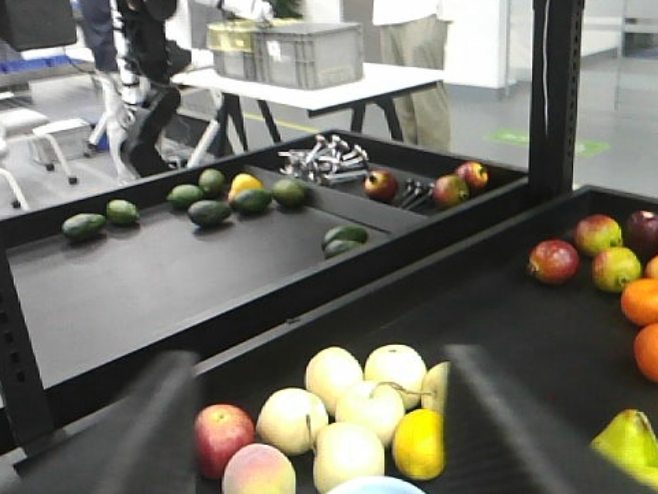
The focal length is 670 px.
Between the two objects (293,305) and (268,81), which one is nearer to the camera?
(293,305)

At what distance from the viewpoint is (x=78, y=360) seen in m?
1.03

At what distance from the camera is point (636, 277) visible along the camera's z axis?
1078 mm

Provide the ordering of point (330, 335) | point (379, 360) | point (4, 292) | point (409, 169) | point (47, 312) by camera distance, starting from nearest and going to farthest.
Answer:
point (4, 292), point (379, 360), point (330, 335), point (47, 312), point (409, 169)

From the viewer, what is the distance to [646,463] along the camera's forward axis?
69.5 centimetres

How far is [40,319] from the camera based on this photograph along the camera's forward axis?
1165 millimetres

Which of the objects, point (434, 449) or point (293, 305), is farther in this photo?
point (293, 305)

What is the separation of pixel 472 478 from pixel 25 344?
73.6 cm

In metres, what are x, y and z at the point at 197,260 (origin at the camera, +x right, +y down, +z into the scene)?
(-0.262, 0.028, 1.345)

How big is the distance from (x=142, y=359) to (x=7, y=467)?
0.23 meters

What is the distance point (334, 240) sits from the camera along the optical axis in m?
1.29

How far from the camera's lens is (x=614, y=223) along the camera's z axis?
120.7cm

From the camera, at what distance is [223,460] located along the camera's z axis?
76.4 centimetres

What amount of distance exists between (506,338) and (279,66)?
6.164 ft

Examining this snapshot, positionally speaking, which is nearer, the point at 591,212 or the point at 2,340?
the point at 2,340

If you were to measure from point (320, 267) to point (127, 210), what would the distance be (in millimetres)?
617

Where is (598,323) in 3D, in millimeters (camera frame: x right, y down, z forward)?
(408, 116, 1039)

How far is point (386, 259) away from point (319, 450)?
52.0cm

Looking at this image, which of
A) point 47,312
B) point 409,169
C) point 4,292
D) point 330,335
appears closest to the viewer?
point 4,292

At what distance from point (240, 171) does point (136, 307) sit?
2.175ft

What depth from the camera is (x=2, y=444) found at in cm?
82.8

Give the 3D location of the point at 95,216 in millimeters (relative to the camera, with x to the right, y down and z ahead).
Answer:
(-513, -66, 1478)

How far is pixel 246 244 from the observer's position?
4.604ft
